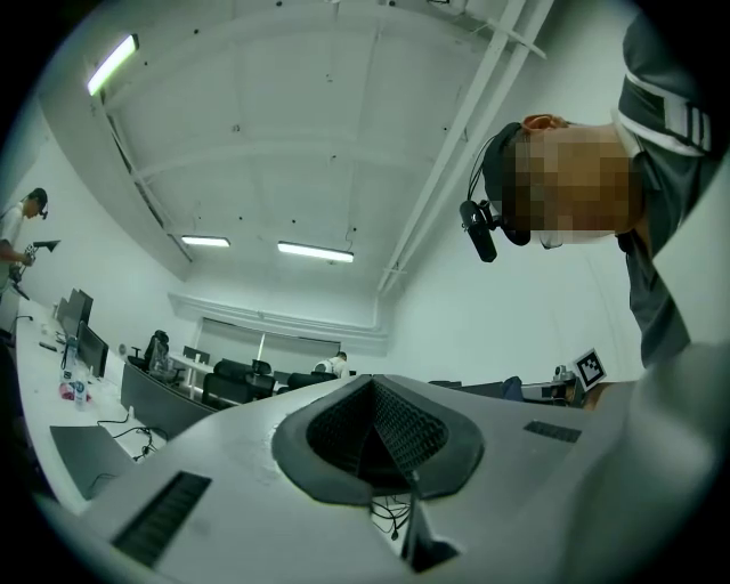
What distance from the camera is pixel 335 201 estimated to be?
229.5cm

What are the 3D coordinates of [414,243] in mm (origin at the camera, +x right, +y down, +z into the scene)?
(626, -629, 2193)

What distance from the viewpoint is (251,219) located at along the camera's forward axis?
2.60 meters

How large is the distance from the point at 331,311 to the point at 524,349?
3.07 meters

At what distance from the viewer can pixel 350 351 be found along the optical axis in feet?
11.43

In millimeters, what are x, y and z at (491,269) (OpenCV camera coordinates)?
(977, -167, 1186)

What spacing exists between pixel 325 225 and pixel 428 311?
2097 mm

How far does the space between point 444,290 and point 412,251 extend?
0.76m

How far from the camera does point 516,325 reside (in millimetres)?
885

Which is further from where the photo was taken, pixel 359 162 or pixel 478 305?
pixel 359 162

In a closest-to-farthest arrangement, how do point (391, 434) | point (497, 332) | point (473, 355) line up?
point (391, 434) → point (497, 332) → point (473, 355)

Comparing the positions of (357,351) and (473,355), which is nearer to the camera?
(473,355)

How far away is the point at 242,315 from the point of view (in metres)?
3.12

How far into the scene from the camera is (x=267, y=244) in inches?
122.27

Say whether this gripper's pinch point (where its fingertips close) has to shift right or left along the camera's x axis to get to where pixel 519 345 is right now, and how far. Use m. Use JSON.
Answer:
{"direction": "right", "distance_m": 0.928}

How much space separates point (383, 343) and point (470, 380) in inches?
99.10

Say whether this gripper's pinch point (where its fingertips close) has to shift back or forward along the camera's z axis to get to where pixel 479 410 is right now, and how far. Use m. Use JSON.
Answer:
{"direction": "back", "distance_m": 0.057}

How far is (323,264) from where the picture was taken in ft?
11.43

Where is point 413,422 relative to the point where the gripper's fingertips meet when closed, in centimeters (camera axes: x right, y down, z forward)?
(1.3, 0.7, -4.4)

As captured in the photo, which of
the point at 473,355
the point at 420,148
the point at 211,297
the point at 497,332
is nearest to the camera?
the point at 497,332

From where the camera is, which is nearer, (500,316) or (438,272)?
(500,316)

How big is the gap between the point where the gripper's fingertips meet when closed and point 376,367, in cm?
365.1

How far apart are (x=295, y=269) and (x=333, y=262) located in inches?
39.34

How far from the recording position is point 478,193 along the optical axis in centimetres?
134.4

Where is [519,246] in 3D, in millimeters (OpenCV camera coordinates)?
(1018, -294, 912)

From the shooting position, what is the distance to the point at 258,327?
3.36 m

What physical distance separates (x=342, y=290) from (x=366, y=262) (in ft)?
2.49
